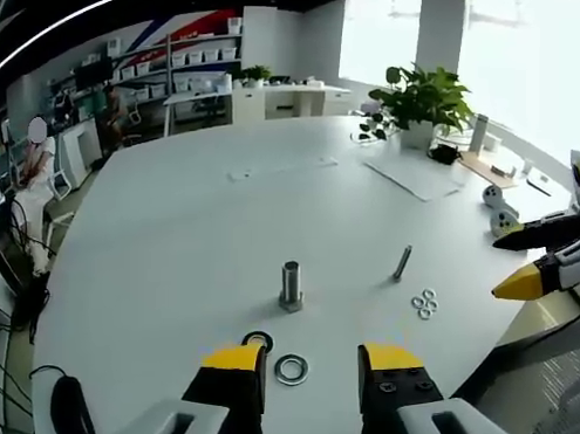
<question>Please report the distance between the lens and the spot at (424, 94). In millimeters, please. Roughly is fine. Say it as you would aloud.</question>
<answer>seven hundred twenty-five millimetres</answer>
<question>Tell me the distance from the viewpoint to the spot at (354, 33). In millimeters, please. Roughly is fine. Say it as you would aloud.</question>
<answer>three thousand three hundred five millimetres</answer>
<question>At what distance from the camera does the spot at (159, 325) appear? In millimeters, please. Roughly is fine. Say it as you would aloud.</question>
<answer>two hundred sixty-one millimetres</answer>
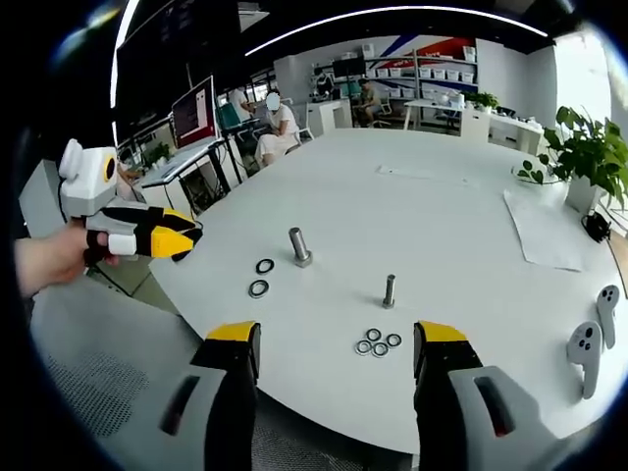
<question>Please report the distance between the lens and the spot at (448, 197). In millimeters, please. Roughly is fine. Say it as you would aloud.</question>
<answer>four hundred twenty-eight millimetres</answer>
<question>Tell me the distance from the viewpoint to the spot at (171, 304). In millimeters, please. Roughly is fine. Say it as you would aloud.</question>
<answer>three hundred six millimetres</answer>
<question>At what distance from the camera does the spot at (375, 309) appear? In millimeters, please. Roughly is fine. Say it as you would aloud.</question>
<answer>two hundred fifty-eight millimetres</answer>
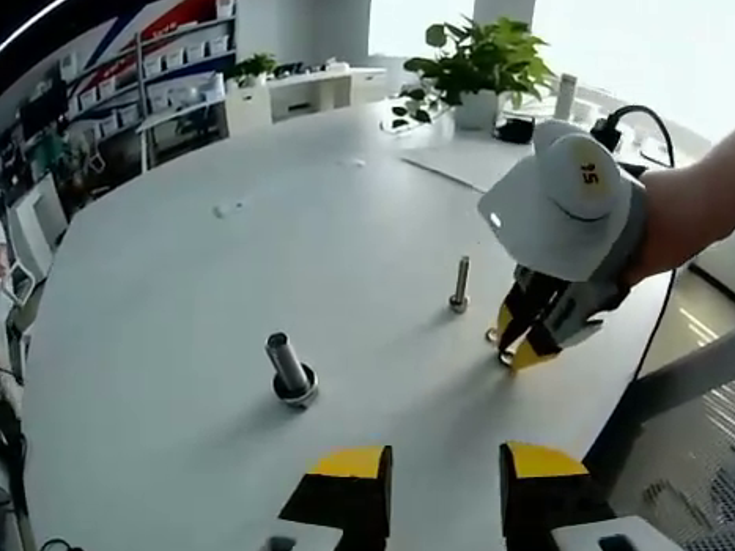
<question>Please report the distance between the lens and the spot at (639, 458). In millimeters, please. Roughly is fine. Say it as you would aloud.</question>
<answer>one hundred ninety-six millimetres</answer>
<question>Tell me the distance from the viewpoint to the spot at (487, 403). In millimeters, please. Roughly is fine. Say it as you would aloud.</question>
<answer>two hundred forty millimetres</answer>
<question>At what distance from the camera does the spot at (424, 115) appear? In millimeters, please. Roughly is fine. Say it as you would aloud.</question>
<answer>seven hundred fifty-five millimetres</answer>
